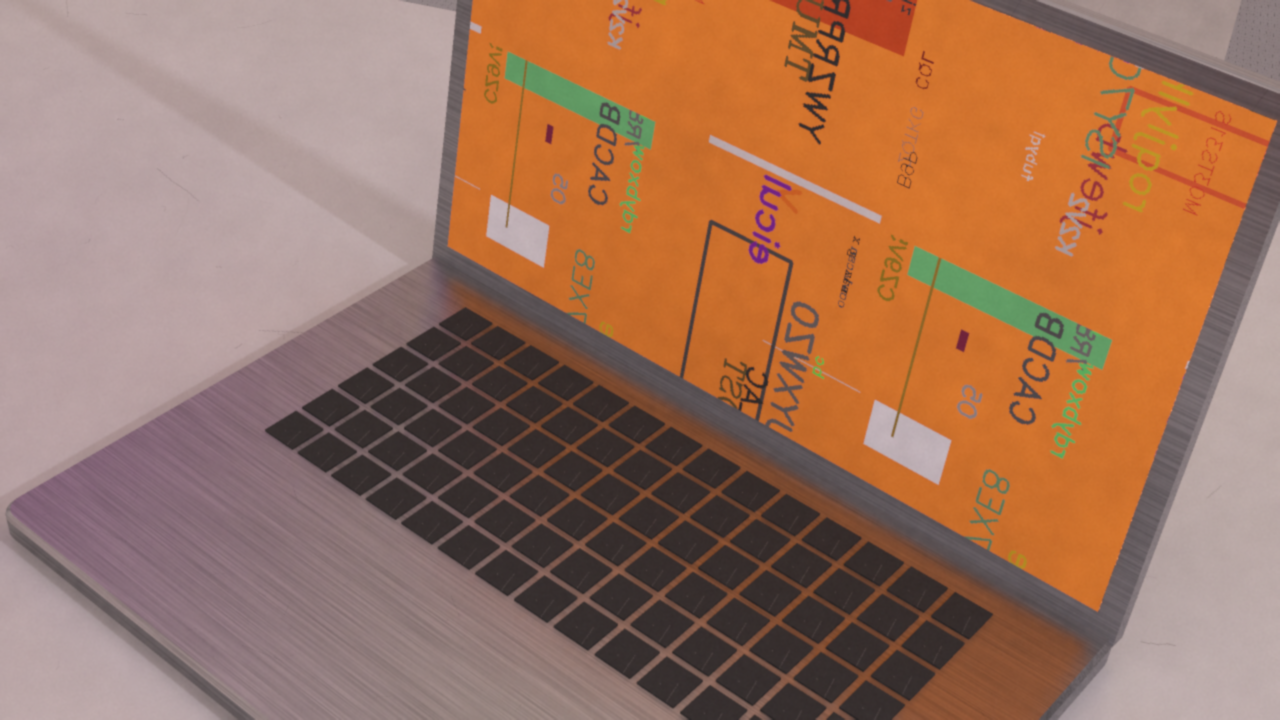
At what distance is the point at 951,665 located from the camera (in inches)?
24.30

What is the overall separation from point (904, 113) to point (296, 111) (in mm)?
399

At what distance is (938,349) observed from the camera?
0.636 metres

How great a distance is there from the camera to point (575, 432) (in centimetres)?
70.2

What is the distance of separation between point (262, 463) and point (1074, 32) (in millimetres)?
337

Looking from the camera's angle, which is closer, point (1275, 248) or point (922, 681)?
point (922, 681)

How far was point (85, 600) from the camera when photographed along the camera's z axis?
63.7cm

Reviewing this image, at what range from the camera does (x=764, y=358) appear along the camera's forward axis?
2.261ft

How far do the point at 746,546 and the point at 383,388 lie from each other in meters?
0.165

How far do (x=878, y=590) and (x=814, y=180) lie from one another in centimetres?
15.0

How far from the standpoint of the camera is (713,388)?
0.711 meters

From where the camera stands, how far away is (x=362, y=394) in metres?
0.714

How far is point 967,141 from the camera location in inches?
23.61

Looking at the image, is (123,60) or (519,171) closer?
(519,171)

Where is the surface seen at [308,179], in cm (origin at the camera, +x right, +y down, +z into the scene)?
(-16.0, -8.7, 85.8)

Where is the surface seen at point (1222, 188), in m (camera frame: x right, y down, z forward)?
(0.179, -0.053, 0.548)

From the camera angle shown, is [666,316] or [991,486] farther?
[666,316]

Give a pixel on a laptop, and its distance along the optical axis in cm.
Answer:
(721, 381), 70.7 cm
